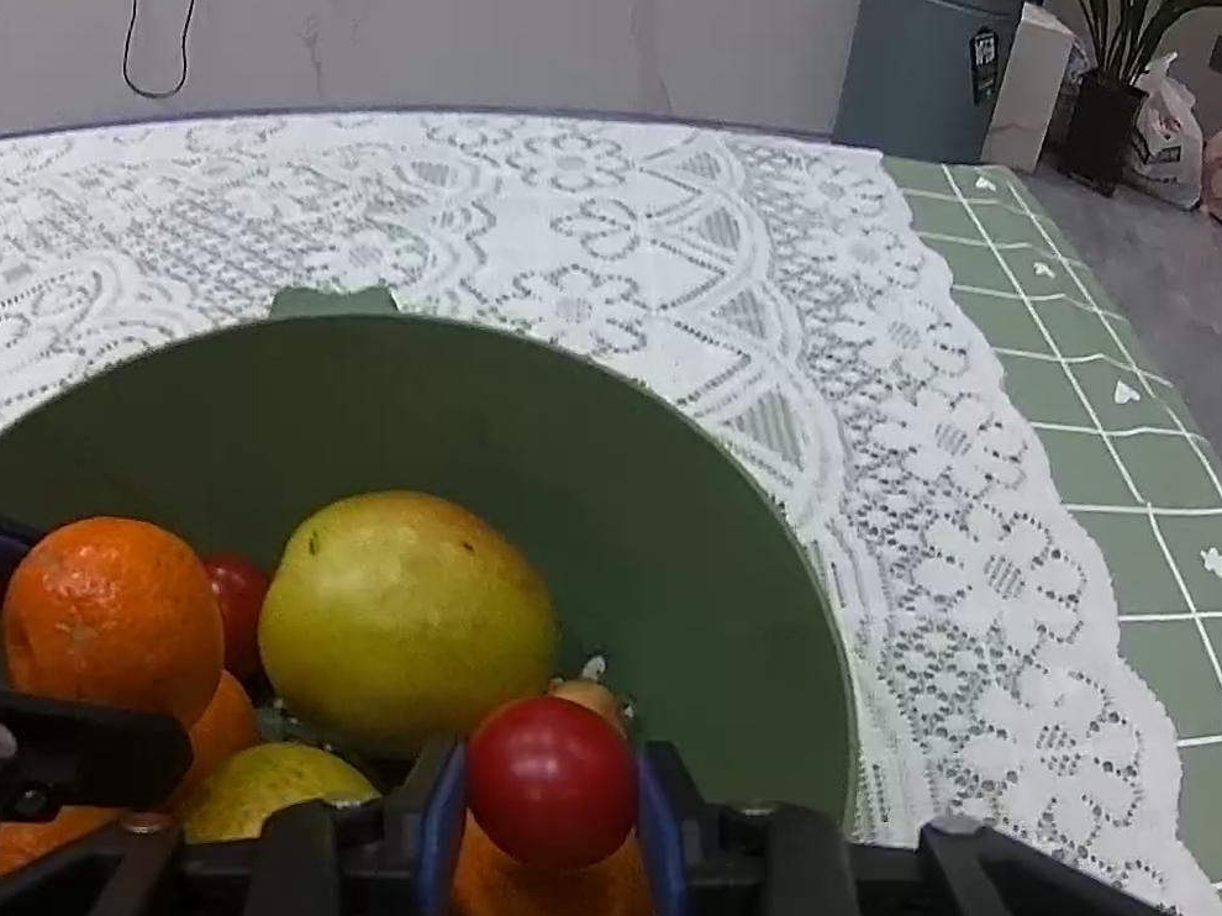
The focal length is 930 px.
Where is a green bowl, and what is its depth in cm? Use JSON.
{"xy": [674, 567], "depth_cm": 20.6}
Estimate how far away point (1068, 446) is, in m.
0.328
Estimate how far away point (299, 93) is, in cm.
143.6
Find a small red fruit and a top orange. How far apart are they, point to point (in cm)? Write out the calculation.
Small red fruit: at (551, 779), depth ≈ 13.7 cm
Top orange: at (111, 606), depth ≈ 14.0 cm
Offset in the image plane ≈ 7.7 cm
Depth offset = 14.0 - 13.7 = 0.3 cm
Straight-line distance = sqrt(offset in the image plane^2 + depth offset^2) = sqrt(7.7^2 + 0.3^2) = 7.7 cm
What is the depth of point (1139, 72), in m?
1.368
